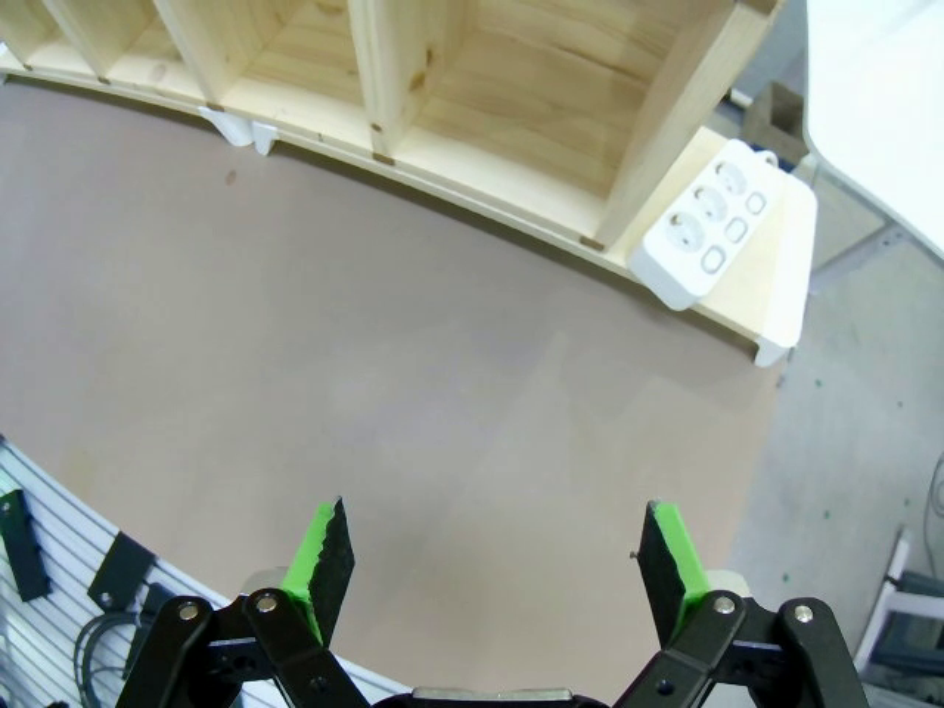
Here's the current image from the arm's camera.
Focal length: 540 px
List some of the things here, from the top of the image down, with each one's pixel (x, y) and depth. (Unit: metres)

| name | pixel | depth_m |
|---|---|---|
| wooden shelf | [152, 64] | 0.439 |
| wooden shelf | [306, 78] | 0.439 |
| brown cardboard box | [773, 121] | 1.472 |
| wooden shelf | [545, 130] | 0.441 |
| white power strip | [689, 248] | 0.401 |

